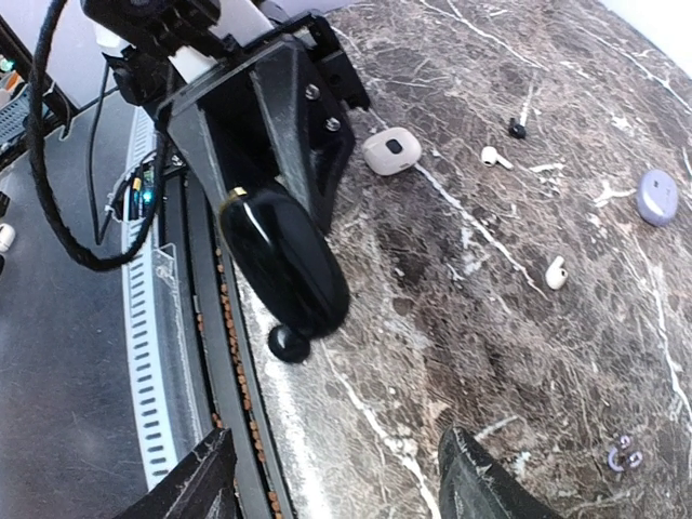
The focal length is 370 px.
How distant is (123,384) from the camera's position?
297mm

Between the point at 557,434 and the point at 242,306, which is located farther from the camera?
the point at 242,306

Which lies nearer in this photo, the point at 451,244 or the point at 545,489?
the point at 545,489

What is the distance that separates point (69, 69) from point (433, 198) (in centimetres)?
63.5

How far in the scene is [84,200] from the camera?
41.9cm

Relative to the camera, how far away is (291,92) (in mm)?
130

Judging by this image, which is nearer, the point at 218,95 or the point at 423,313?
the point at 218,95

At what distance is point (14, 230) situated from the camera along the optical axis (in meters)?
0.429

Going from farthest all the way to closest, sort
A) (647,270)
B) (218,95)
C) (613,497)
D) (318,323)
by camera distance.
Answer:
(647,270)
(613,497)
(218,95)
(318,323)

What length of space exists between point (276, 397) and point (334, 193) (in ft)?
0.621

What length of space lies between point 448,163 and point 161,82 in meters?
0.319

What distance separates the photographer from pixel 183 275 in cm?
33.7

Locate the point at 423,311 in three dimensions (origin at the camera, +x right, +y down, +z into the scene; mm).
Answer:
(69, 40, 283)

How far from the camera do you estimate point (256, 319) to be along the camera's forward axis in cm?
30.5

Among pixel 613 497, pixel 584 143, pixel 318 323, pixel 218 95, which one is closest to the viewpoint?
pixel 318 323

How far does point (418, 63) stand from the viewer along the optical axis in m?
0.411

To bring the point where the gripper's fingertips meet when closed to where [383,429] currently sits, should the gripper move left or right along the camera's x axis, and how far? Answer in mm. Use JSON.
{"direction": "right", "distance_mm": 34}

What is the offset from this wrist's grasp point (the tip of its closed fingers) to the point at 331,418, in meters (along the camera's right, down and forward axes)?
(-0.004, 0.067, 0.167)

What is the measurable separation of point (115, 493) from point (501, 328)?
368mm

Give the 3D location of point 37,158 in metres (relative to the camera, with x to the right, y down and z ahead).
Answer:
(-0.115, -0.039, 0.107)

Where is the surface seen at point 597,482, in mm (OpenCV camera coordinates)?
(198, 168, 196)

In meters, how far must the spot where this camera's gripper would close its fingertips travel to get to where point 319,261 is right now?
0.053

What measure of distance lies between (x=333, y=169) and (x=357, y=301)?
16.0 centimetres

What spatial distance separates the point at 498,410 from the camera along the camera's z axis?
23.9cm

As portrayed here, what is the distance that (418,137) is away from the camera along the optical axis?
0.358 meters

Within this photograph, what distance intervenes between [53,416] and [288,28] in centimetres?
41.9

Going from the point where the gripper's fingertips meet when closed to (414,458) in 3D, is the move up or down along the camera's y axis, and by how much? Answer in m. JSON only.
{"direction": "down", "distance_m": 0.091}
